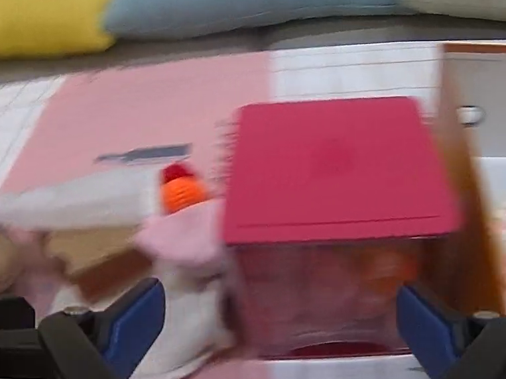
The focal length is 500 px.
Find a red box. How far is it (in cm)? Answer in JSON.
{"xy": [339, 194], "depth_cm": 24.9}
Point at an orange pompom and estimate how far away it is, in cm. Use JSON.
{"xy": [184, 191], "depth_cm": 37.9}
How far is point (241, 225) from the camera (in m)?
0.239
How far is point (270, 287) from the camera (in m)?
0.263
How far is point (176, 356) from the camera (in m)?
0.298
